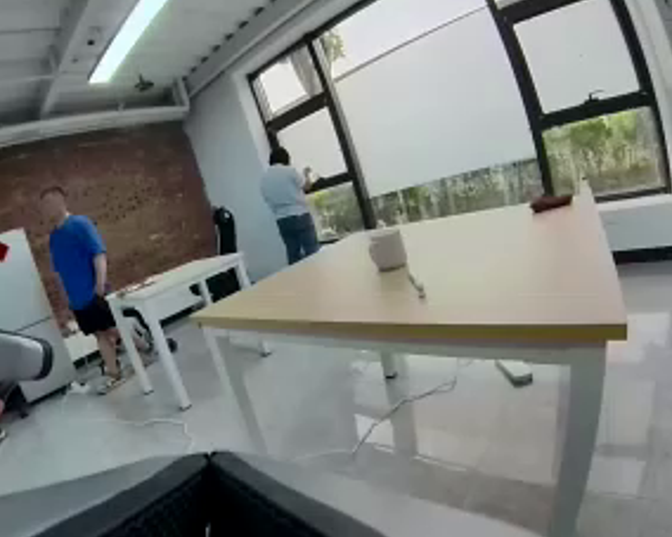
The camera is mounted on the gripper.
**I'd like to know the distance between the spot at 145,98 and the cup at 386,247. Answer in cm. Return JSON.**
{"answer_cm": 426.7}

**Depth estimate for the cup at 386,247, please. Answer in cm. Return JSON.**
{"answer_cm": 92.4}

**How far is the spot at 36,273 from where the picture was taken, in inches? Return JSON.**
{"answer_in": 88.1}

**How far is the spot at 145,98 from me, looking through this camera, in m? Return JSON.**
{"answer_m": 3.774}

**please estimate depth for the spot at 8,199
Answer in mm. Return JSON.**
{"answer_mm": 2491}

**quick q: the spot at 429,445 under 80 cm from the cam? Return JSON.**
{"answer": false}

